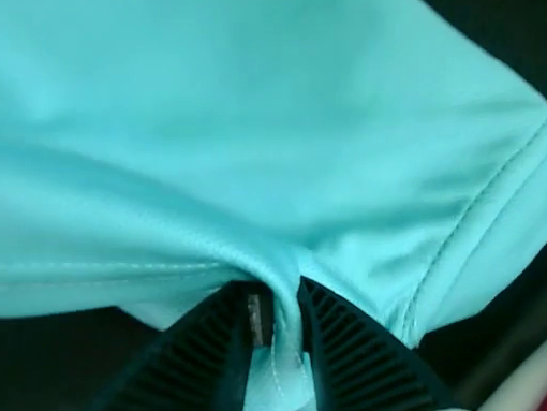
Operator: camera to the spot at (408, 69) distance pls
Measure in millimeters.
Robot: 142
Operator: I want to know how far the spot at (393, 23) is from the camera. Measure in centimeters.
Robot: 13.8
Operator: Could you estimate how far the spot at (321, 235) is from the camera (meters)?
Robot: 0.142
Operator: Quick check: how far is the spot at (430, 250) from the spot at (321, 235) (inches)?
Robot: 1.4
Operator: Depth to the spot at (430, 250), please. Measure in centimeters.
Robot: 14.9
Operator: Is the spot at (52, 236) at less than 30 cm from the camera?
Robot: yes
